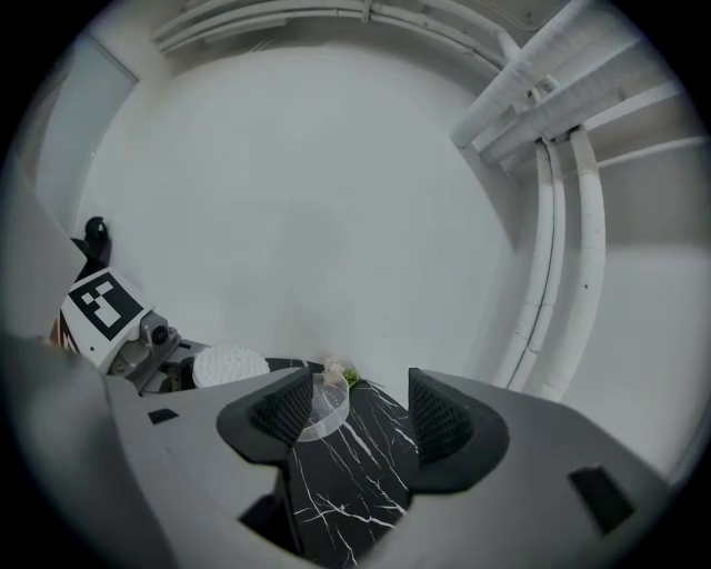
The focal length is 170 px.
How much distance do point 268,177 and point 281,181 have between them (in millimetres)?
73

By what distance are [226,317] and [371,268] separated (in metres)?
0.715

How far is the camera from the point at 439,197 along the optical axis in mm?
717

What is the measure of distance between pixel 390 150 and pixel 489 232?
67.5cm

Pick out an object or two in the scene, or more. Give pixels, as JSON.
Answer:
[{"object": "clear round lid", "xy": [324, 406]}]

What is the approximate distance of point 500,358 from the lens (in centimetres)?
69.8

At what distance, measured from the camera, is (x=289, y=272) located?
0.679m

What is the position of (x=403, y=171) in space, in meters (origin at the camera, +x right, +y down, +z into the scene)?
(0.221, -0.532, 0.688)

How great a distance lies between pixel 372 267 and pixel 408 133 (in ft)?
2.384

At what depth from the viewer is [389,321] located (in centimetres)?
74.4

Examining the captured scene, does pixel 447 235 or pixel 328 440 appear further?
pixel 447 235

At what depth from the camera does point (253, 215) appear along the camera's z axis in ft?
2.101

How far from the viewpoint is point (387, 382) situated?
0.774 meters

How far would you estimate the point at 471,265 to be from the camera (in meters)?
0.765

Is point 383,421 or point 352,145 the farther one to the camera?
point 352,145

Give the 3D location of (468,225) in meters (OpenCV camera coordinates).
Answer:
(0.571, -0.308, 0.745)

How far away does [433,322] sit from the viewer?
77.0 centimetres
